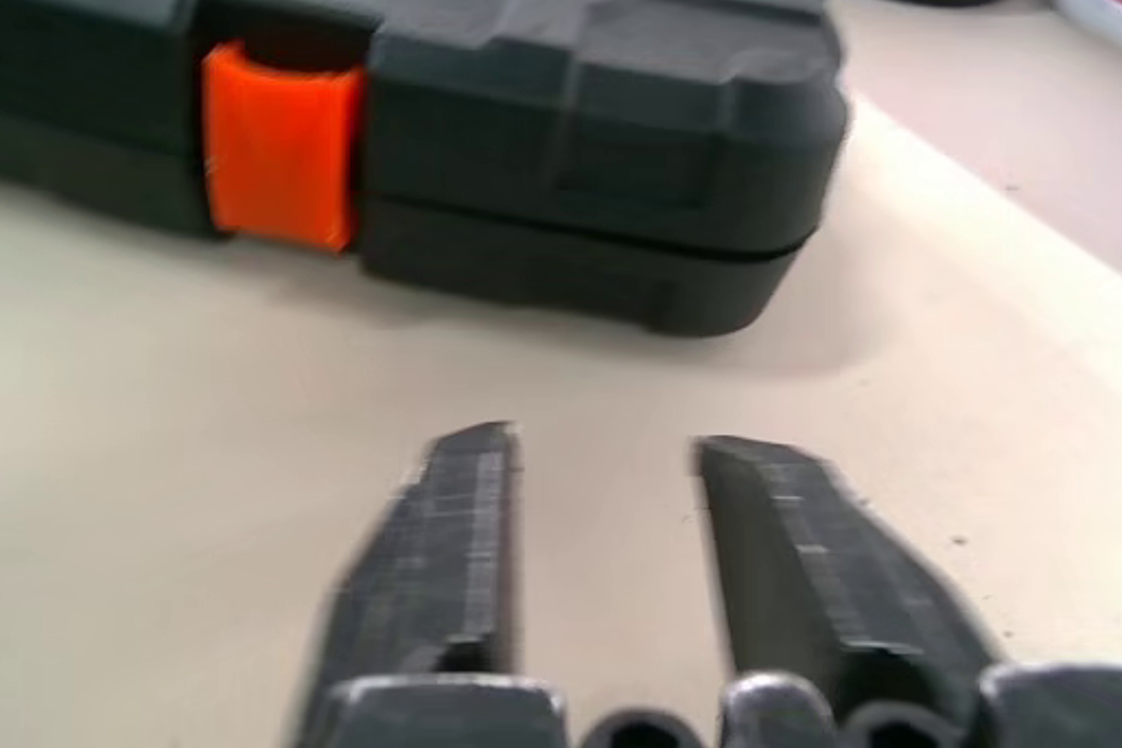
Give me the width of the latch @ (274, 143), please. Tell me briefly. The latch @ (274, 143) is approximately 1.2 inches in width.
